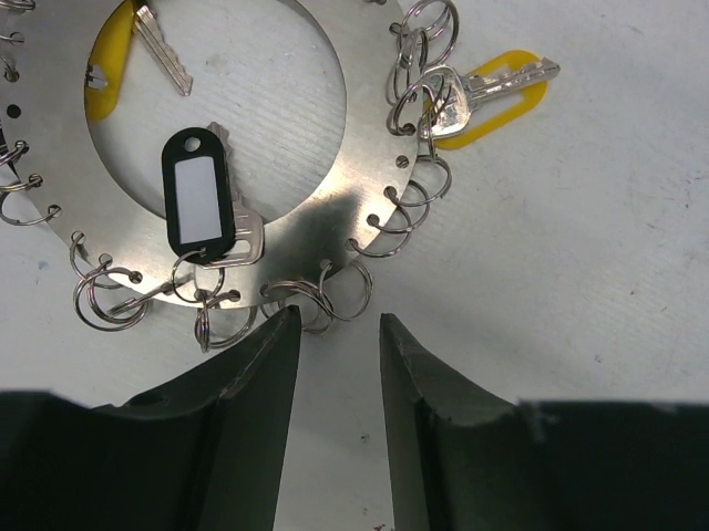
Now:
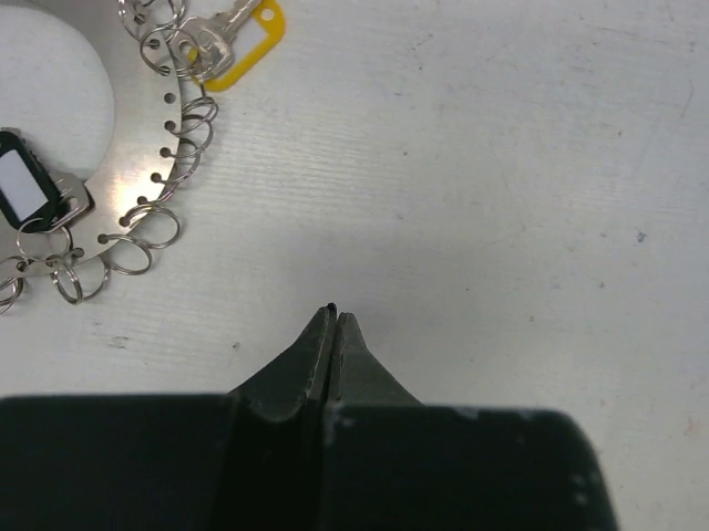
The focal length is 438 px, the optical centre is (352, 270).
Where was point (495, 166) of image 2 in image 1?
out of view
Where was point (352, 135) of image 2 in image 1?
[584, 253]
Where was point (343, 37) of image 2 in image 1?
[618, 142]
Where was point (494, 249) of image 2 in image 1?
hidden
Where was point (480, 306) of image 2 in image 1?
hidden
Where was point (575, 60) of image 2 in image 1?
out of view
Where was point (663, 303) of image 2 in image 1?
out of view
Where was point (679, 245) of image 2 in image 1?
out of view
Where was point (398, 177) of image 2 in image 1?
[613, 316]
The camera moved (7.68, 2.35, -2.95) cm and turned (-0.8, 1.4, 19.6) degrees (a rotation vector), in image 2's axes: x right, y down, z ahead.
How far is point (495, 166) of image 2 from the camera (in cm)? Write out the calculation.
In image 1: out of view, so can't triangulate
Estimated depth ≈ 20.4 cm
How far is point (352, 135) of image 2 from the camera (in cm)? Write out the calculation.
In image 1: (584, 253)
Lens distortion: small
With the camera's turn undone = (584, 253) rotated by (0.8, -1.4, -19.6) degrees = (551, 173)
Disparity in x = 551 − 352 = 199 px
Pixels from centre = 551 − 352 = 199 px
Depth = (focal length × move right − pixels from centre × move ahead) / disparity = (438 × 7.68 − 199 × (-2.95)) / 199 = (3363.84 − (-587.05)) / 199 = 3950.89 / 199 = 19.9 cm
